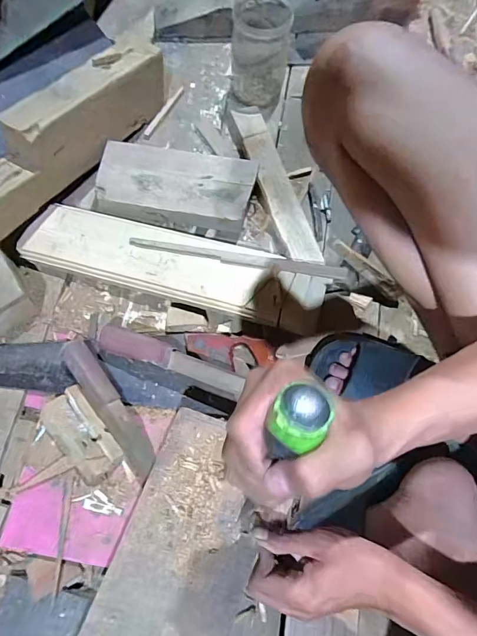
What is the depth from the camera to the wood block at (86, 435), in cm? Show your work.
Opposite edges: (53, 398), (107, 474)
Real span across the view: about 12.6 cm
Span in pixels = sqrt((107 - 53)^2 + (474 - 398)^2) = 93 px
Focal length: about 400 px
Depth = focal length * real span / span in pixels = 400 * 12.6 / 93 = 54.2 cm
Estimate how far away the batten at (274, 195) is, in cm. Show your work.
Opposite edges: (240, 111), (308, 261)
Real span across the view: about 28.0 cm
Span in pixels = sqrt((308 - 240)^2 + (261 - 111)^2) = 165 px
Depth = focal length * real span / span in pixels = 400 * 28.0 / 165 = 67.9 cm
